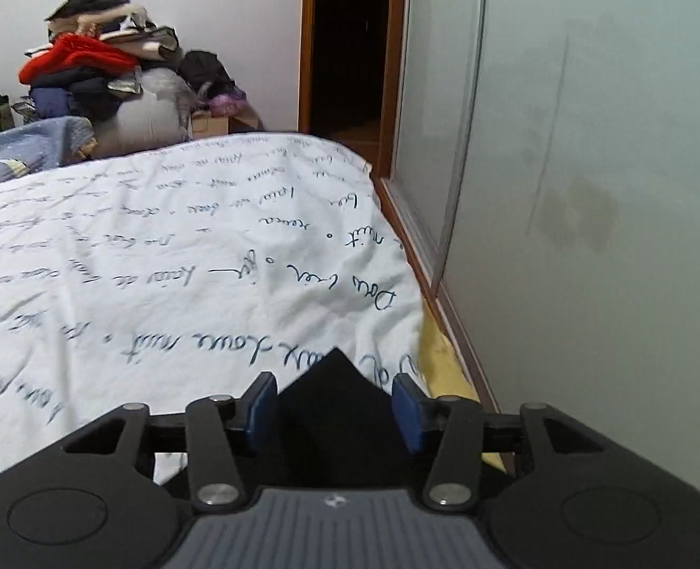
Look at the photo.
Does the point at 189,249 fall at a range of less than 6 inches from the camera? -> no
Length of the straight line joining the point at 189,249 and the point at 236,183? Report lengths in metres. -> About 0.134 metres apart.
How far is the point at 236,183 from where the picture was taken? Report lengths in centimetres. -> The depth is 39.7 centimetres.
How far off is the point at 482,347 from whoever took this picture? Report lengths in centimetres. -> It's about 67.4 centimetres away.
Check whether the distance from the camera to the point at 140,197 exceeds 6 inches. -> yes
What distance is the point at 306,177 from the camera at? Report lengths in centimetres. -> 39.6 centimetres or so.
